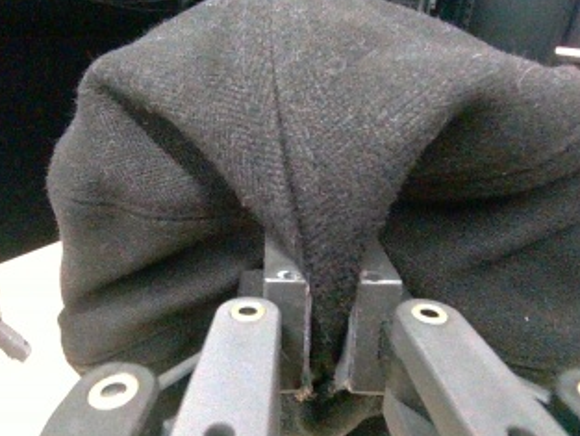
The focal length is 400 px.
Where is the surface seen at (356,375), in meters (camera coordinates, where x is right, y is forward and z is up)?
(0.014, 0.085, -0.033)

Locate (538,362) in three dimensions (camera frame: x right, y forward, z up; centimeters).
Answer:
(6.3, 10.5, -3.7)

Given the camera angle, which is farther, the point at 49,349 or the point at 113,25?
the point at 113,25

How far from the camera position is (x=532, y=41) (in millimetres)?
1295

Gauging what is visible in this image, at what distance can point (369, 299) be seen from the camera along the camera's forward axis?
0.08 metres

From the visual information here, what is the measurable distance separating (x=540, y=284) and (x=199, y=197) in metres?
0.09

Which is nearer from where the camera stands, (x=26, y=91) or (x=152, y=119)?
(x=152, y=119)

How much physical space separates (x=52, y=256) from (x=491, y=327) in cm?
63.9

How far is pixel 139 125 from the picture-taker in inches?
3.99

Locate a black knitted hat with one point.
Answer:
[327, 171]

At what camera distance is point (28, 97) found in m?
0.86

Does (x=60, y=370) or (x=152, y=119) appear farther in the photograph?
(x=60, y=370)

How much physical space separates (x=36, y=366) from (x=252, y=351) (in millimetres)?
478

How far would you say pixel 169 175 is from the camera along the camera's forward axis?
10.2cm

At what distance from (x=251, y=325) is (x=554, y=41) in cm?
154.8

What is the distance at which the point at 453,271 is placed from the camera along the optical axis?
109 mm

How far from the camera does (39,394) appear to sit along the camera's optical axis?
40.0 cm

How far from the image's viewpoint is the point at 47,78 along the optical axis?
871 mm
